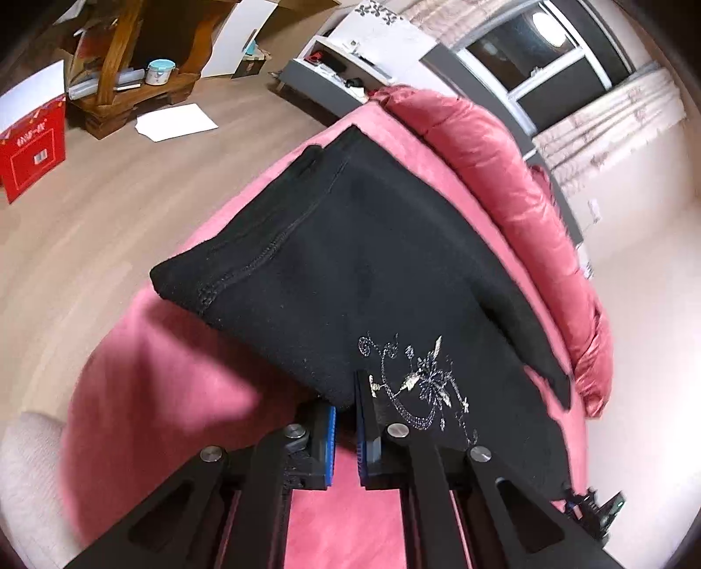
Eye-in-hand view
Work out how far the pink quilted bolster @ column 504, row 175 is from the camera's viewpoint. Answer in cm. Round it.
approximately 54 cm
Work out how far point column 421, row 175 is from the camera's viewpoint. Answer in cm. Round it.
approximately 43 cm
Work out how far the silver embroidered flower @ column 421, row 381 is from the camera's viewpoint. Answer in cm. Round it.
approximately 17 cm
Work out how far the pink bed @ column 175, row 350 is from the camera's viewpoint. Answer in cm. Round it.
approximately 12 cm
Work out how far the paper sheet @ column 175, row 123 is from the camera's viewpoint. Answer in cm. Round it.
approximately 70 cm
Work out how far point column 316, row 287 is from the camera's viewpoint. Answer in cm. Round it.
approximately 15 cm
